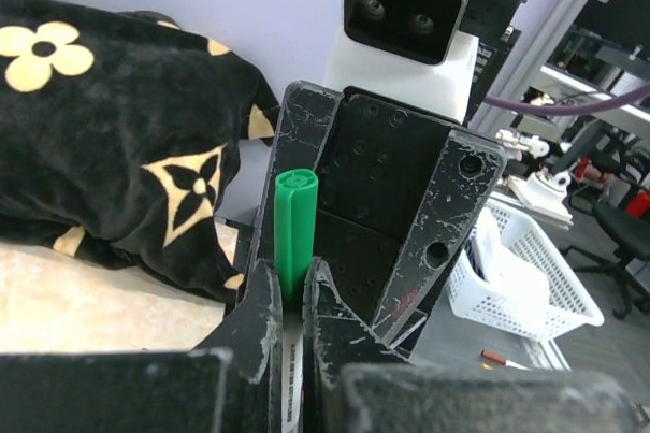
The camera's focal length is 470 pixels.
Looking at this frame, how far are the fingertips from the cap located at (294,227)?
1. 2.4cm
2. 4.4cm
1. 2.4cm
